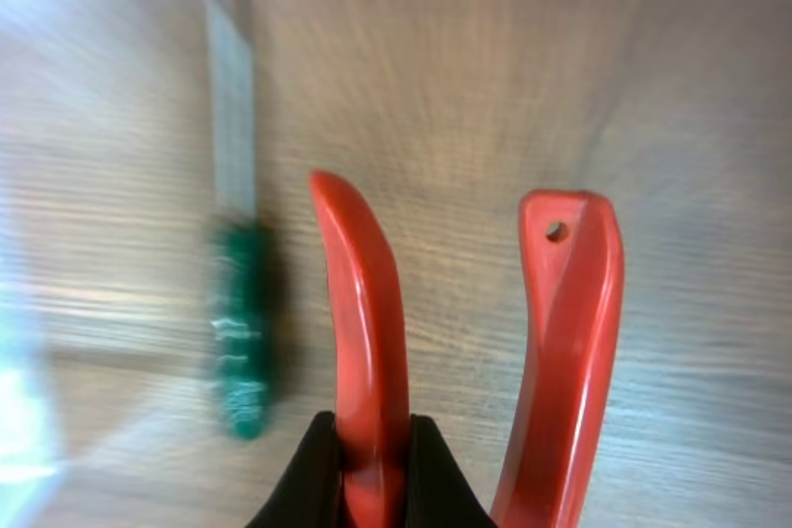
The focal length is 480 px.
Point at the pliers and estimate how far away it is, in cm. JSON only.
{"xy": [371, 477], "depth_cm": 7.7}
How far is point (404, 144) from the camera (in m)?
0.130
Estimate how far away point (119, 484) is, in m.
0.179
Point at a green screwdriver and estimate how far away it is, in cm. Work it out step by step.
Pixel: (241, 241)
Edge pixels: (238, 28), (244, 437)
Size in the image = sqrt((244 - 238)^2 + (437 - 28)^2) = 409 px
Physical size: about 12.7 cm
Depth = focal length * physical size / size in the image = 480 * 12.7 / 409 = 14.9 cm
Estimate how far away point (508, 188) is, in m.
0.133
